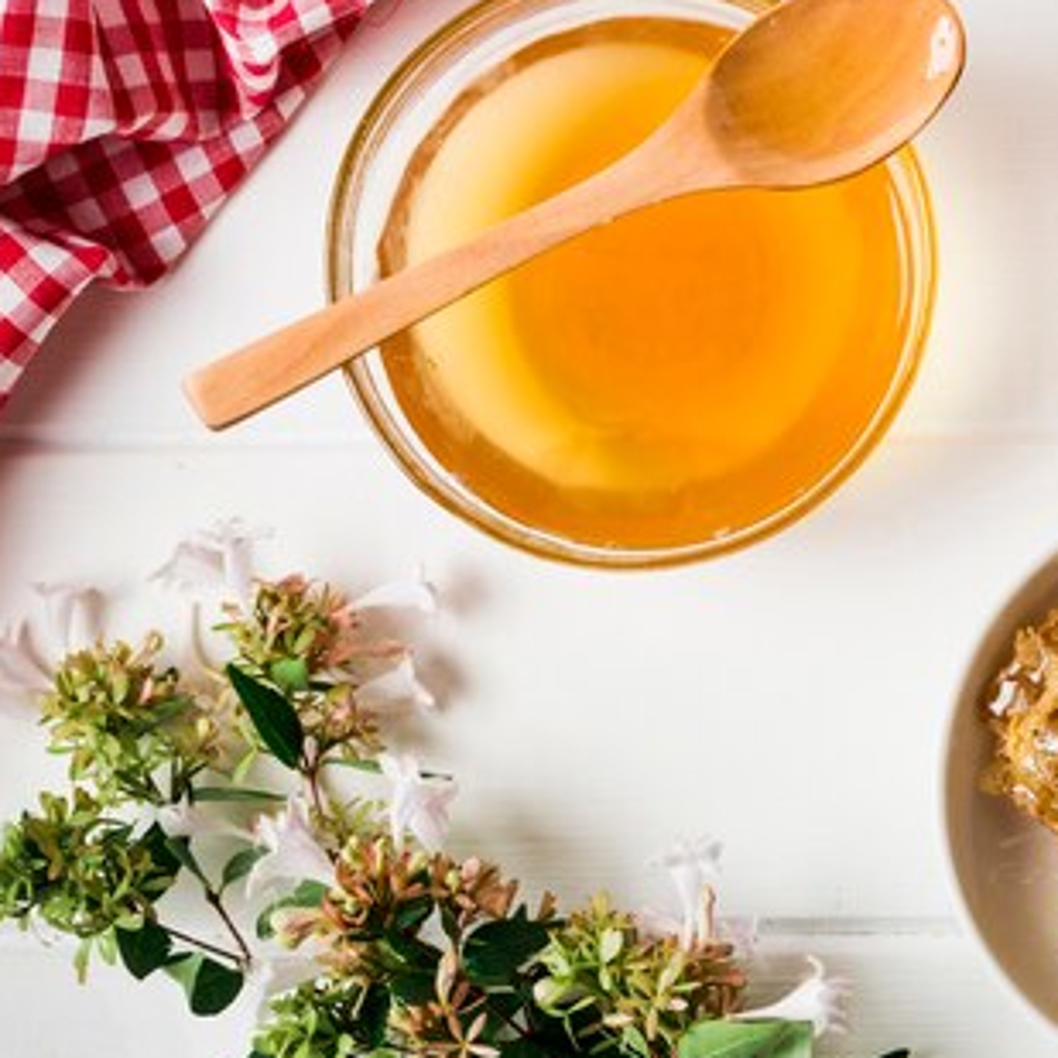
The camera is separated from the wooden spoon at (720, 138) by 59.3 cm.
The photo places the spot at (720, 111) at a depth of 59.3 cm.
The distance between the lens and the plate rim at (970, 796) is 61.6 cm.
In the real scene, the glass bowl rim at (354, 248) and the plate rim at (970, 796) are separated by 14.2 cm, point to point.
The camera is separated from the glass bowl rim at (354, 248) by 62.2 cm.
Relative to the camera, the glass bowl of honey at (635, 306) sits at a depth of 61.7 cm.
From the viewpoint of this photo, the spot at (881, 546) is 63.3 cm away.
